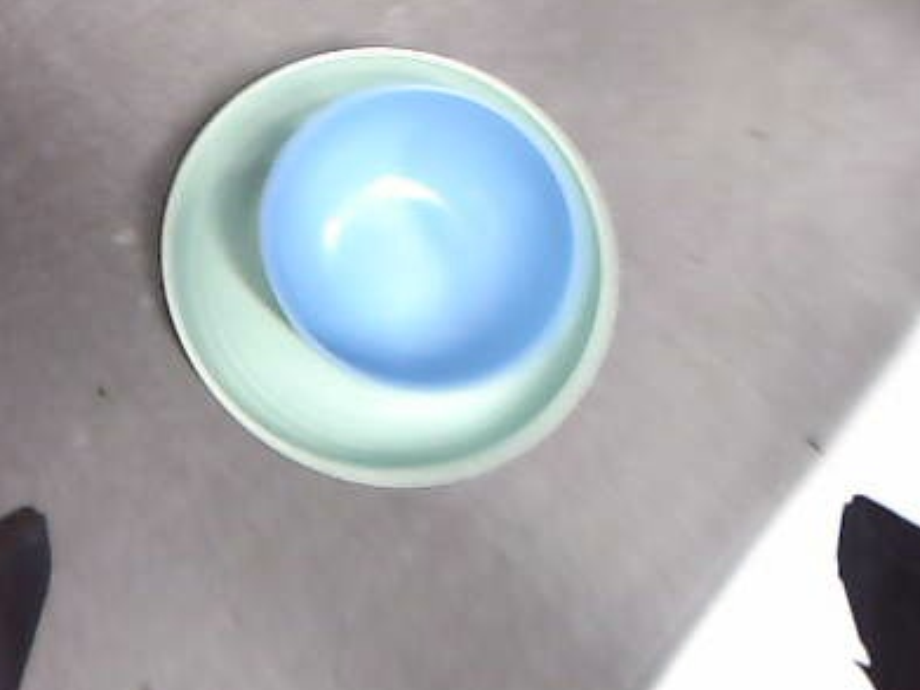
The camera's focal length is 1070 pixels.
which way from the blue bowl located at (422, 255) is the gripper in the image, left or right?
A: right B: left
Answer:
A
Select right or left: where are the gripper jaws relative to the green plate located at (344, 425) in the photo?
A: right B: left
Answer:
A
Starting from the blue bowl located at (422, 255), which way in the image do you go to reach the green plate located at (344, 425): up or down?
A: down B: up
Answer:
A
